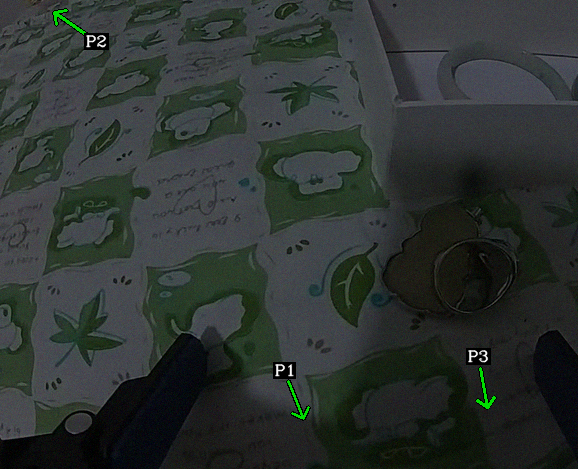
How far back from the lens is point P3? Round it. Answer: 10 cm
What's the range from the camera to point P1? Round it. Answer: 11 cm
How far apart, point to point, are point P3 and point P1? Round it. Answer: 5 cm
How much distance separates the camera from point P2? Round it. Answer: 32 cm
